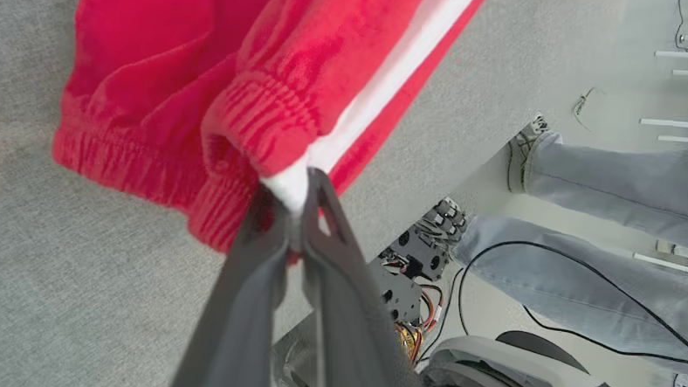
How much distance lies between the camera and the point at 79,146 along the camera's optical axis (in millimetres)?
146

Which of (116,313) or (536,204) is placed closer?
(116,313)

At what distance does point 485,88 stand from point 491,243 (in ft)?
2.076

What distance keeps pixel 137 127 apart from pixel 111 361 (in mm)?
131

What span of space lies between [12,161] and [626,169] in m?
1.102

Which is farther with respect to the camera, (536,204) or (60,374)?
(536,204)

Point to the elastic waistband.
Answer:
(134, 162)

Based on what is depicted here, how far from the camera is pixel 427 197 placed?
36.6 cm

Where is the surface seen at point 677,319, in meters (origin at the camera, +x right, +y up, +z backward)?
(0.495, -0.186, -0.699)

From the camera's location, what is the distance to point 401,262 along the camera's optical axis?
0.782 metres

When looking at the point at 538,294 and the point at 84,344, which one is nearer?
the point at 84,344

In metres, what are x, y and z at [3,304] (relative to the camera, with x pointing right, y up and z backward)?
(-0.141, -0.047, -0.159)

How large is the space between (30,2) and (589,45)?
1.823 ft

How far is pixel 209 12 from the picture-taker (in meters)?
0.178

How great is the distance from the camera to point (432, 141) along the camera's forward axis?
0.338m

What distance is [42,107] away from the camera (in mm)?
148

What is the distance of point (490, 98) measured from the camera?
0.382m

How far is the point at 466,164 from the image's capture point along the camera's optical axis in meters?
0.396
